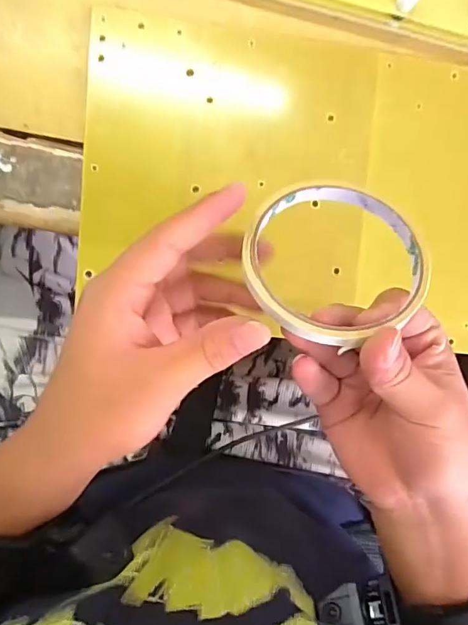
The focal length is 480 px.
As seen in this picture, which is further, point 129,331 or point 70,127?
point 70,127

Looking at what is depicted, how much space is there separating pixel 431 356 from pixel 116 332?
0.153 metres

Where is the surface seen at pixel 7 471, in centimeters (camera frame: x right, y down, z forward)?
(-11.0, 7.9, 23.0)

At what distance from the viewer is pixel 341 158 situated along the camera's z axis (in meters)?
0.337

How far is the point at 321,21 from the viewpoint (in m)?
0.336

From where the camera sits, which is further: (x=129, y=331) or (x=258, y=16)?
(x=258, y=16)

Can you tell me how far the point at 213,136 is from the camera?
0.329 m

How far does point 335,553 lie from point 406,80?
36.9 cm

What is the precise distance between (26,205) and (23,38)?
0.338 ft

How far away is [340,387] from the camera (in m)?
0.254

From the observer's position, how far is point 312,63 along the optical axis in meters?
0.335

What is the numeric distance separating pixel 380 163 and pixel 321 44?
86mm

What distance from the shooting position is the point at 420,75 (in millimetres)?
339

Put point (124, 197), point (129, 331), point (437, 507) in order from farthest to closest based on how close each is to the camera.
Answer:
point (124, 197), point (437, 507), point (129, 331)

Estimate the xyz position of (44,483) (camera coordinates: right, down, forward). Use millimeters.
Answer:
(-92, 84, 229)

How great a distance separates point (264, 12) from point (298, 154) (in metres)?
0.093

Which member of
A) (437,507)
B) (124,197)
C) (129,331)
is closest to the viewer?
(129,331)

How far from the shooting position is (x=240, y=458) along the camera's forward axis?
413mm

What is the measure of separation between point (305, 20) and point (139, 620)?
379 mm

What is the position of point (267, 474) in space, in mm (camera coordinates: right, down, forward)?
(31, 147, 416)

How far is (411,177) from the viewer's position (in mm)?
342

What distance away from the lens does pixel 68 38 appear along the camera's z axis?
0.327 meters
